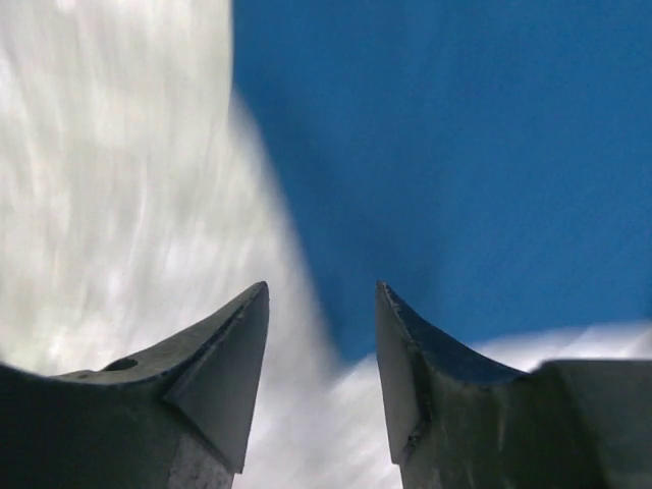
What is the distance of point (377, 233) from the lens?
0.207 m

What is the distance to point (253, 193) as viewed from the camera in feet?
0.616

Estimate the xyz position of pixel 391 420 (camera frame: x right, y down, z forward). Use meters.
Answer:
(0.015, 0.045, 0.101)

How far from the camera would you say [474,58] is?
0.184 m

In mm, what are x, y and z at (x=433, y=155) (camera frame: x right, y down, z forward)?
(49, -43, 198)

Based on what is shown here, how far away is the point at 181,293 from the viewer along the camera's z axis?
199 millimetres

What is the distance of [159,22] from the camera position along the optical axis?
0.508 feet

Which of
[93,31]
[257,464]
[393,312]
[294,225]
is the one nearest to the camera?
[393,312]

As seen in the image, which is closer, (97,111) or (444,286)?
(97,111)

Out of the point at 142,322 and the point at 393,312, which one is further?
the point at 142,322

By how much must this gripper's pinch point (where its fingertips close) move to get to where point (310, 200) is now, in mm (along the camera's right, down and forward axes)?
(-6, -39, 42)

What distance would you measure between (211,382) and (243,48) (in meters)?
0.134

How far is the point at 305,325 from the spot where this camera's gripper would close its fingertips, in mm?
77

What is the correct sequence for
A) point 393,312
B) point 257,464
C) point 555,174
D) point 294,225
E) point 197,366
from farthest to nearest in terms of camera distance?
point 257,464 > point 555,174 > point 294,225 > point 393,312 > point 197,366

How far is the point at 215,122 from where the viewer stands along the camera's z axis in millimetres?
173

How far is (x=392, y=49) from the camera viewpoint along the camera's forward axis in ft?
0.574

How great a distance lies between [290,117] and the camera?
0.175m

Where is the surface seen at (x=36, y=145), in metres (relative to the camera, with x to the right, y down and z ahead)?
(-0.121, -0.040, 0.161)

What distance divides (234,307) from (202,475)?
4.6 centimetres

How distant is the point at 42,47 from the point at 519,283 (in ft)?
0.851

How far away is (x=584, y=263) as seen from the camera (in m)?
0.246

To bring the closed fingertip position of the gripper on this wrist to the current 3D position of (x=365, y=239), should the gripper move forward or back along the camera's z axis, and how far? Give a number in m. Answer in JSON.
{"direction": "forward", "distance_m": 0.057}

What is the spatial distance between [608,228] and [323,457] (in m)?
0.231

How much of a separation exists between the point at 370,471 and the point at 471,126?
23.6cm

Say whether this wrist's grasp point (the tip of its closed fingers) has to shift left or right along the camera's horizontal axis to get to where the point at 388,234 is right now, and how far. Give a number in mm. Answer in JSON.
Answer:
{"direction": "right", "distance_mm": 34}

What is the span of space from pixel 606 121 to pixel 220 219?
208 millimetres

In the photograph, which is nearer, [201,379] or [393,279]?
[201,379]
